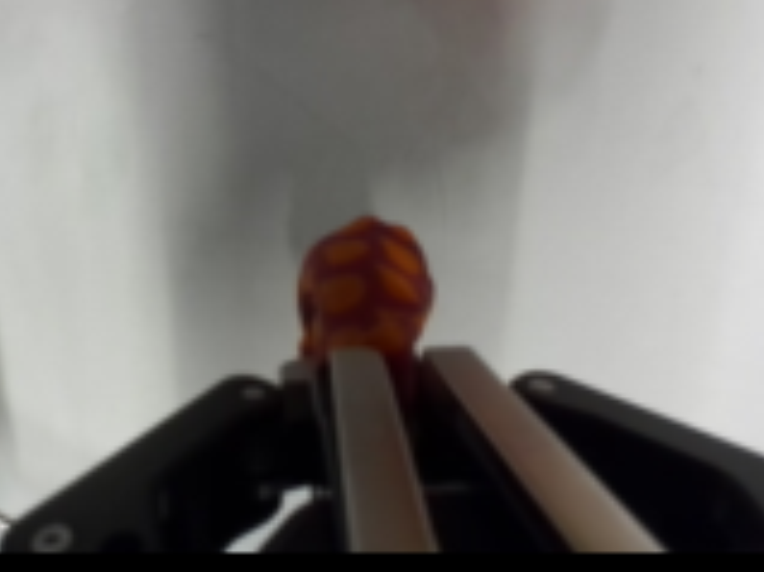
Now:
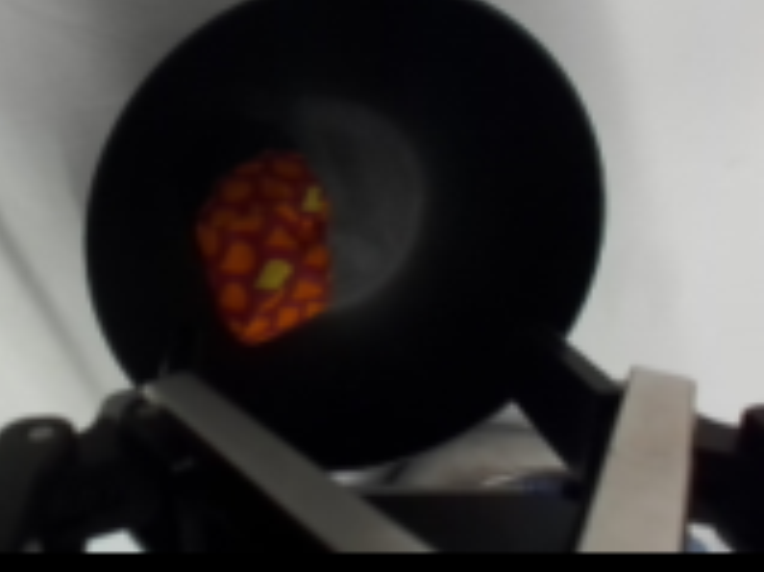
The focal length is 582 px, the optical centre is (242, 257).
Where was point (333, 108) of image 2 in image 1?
out of view
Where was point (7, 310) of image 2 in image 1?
out of view
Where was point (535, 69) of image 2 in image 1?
out of view
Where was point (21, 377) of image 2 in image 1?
out of view
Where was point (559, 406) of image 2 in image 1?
on the gripper
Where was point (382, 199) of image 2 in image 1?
out of view
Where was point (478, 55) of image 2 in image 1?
out of view
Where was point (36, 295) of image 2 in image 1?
out of view
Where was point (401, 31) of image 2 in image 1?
out of view
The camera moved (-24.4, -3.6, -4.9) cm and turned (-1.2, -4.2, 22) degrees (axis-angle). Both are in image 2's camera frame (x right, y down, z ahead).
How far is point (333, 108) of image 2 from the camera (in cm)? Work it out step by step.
In image 1: out of view, so can't triangulate
Estimated depth ≈ 23.8 cm
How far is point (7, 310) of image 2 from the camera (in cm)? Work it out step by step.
In image 1: out of view, so can't triangulate
Estimated depth ≈ 25.9 cm
